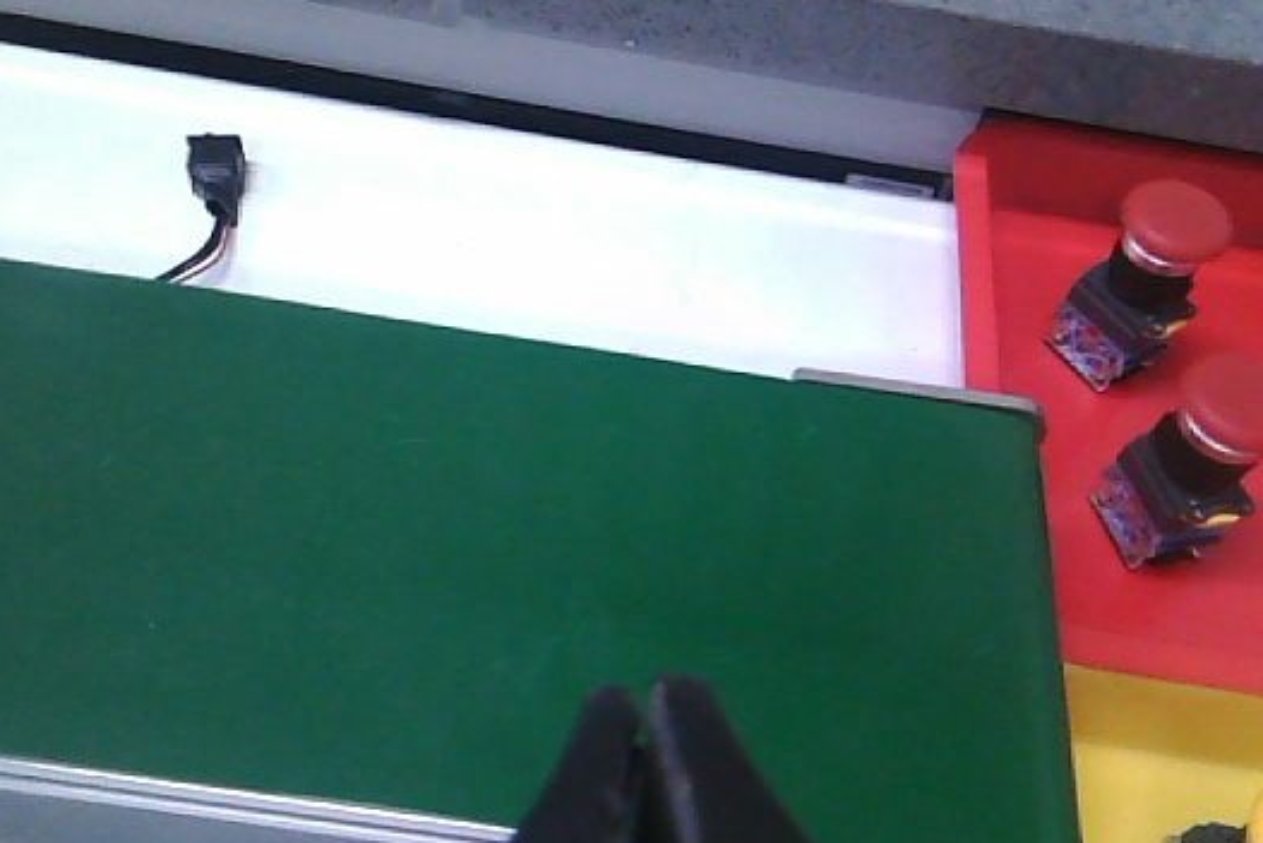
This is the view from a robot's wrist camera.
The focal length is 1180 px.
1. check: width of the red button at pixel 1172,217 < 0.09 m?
yes
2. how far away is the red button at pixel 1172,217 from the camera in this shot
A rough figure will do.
41 cm
